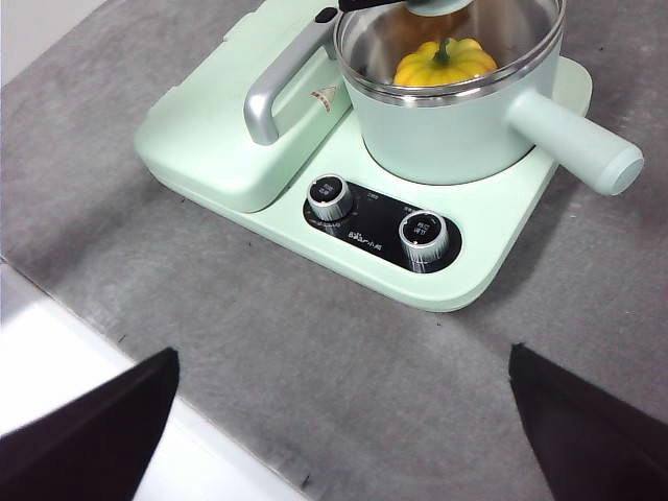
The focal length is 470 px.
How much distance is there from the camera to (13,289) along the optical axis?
0.50 metres

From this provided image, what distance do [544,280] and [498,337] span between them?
0.06m

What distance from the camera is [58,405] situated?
41.3 centimetres

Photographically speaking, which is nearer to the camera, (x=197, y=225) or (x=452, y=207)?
(x=452, y=207)

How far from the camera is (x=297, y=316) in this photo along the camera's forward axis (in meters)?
0.40

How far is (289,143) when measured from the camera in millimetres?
392

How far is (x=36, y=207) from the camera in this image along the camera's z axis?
569 mm

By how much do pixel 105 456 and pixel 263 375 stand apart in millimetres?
294

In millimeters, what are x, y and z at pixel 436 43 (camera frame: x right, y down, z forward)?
(75, -164, 376)

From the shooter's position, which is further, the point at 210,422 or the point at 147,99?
the point at 147,99

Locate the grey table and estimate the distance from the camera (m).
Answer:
(344, 346), 0.374 m

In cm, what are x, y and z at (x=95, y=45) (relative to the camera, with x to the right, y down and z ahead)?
(-38.9, -32.2, 74.5)

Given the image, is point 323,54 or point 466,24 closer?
point 466,24

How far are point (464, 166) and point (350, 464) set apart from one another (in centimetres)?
22.7

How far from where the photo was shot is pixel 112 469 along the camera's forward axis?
0.09 meters

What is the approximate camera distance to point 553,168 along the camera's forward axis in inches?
13.98

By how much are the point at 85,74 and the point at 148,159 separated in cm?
38.2

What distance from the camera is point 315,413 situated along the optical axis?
0.35 metres
